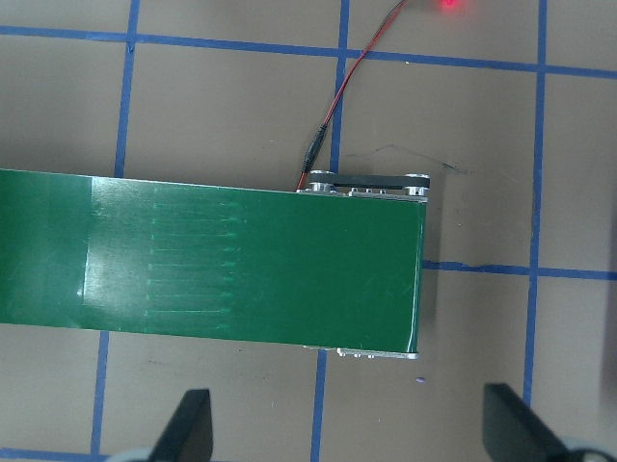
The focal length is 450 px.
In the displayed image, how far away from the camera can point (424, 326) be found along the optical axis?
1.681ft

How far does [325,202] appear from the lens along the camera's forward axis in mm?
442

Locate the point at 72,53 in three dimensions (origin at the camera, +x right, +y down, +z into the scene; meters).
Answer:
(-0.274, -0.203, 0.509)

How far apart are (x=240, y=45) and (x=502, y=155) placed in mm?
331

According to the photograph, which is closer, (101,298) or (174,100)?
(101,298)

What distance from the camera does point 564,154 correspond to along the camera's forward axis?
52.4cm

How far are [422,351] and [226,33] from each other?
43.2cm

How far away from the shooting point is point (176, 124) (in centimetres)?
51.0

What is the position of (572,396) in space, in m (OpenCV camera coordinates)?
(0.302, 0.193, 0.516)

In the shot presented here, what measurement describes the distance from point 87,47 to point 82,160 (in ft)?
0.43

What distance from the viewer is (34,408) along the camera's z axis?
49.5 cm

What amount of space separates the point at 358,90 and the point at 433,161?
0.393 ft

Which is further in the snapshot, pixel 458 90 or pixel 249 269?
pixel 458 90

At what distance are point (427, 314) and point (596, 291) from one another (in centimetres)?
20.2

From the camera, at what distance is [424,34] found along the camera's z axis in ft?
1.72

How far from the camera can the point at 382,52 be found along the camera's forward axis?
520 mm

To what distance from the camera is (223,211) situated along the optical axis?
44.0 centimetres

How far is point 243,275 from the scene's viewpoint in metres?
0.44

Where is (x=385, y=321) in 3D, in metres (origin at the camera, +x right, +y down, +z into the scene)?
(0.072, 0.091, 0.442)

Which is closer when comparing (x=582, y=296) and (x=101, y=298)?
(x=101, y=298)

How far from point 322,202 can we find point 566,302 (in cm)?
31.7
